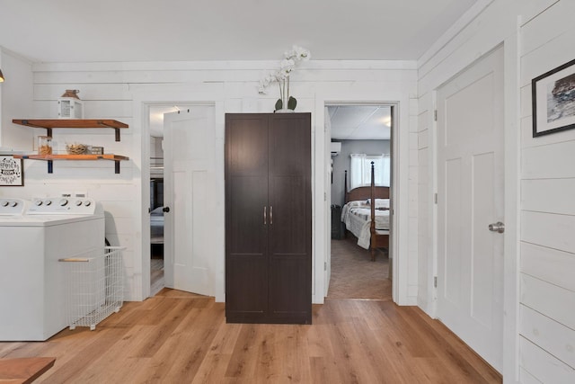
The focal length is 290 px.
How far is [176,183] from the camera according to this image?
3.32 m

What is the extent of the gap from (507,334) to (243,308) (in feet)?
6.01

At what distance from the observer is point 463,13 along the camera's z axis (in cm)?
212

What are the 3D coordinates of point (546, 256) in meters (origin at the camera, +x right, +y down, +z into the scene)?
(1.28, 0.32, 1.42)

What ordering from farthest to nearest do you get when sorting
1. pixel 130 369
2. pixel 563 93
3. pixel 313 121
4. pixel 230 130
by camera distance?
pixel 313 121, pixel 230 130, pixel 130 369, pixel 563 93

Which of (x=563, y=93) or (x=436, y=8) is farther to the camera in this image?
(x=436, y=8)

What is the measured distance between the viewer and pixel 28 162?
2939mm

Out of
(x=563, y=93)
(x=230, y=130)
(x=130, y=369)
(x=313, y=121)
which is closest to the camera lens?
(x=563, y=93)

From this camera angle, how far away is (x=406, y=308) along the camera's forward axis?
280cm

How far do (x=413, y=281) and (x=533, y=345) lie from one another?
1.39 metres

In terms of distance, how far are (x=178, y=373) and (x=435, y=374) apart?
1.60 m

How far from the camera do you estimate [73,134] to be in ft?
9.67

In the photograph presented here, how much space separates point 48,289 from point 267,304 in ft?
5.50

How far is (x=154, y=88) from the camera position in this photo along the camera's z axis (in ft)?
9.62

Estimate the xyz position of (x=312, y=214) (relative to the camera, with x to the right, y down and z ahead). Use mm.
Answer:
(226, 206, 2635)

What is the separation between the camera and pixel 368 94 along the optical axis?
2.88m

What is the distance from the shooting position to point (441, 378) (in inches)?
69.2

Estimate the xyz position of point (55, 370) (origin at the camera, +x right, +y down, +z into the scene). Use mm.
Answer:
(-1481, 1135, 1835)

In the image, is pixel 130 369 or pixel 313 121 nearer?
pixel 130 369

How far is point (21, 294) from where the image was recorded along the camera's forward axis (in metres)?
2.14

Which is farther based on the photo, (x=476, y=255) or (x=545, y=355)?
(x=476, y=255)

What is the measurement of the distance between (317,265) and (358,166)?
4.74m

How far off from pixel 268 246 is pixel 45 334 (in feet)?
5.86
